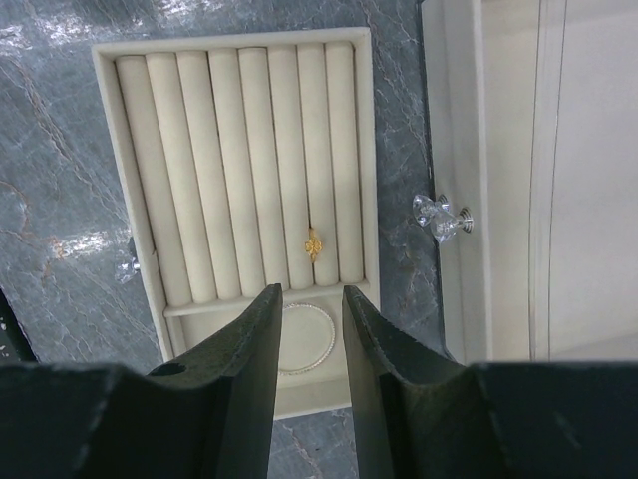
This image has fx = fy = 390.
The estimated distance from the beige slotted tray at pixel 141,150 to pixel 593,70 is 0.241 m.
Relative to the camera, the beige slotted tray at pixel 141,150 sits at a depth of 0.205 m.
The z-distance from the camera to pixel 371,188 is 0.221 m.
Of pixel 634,337 and pixel 593,70, the one with the larger depth is pixel 634,337.
Depth-wise, of pixel 244,84 and pixel 303,436, the nearer is pixel 244,84.
The estimated depth of pixel 492,442 from the camera is 0.034 m.
Pixel 303,436 lies at a distance from pixel 244,84 of about 0.254 m.
